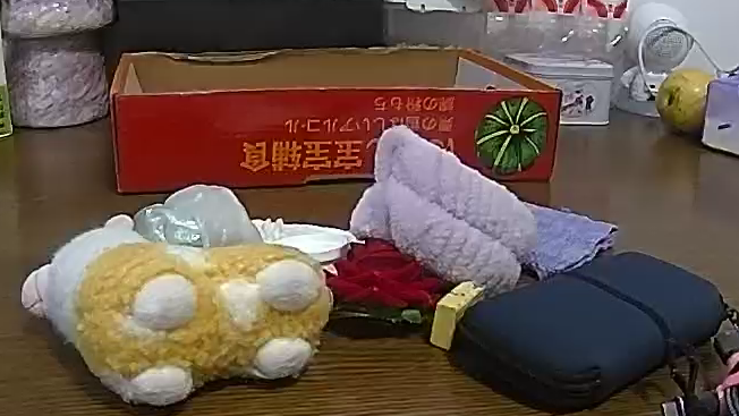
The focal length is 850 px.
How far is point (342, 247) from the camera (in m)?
0.39
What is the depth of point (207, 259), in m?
0.33
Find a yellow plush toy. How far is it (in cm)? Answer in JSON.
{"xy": [160, 322], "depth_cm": 30.4}
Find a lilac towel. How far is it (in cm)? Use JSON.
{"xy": [463, 226], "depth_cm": 37.6}
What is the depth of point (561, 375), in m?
0.31
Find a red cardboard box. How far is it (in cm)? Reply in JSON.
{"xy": [280, 118], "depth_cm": 57.1}
